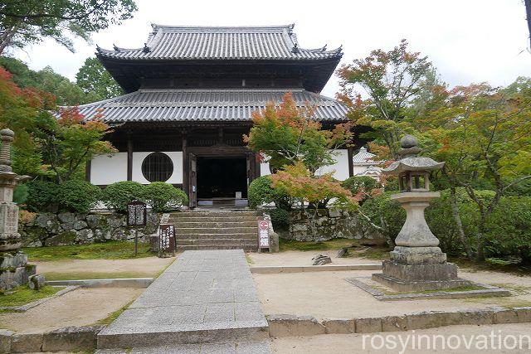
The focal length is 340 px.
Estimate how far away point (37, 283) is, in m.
6.020
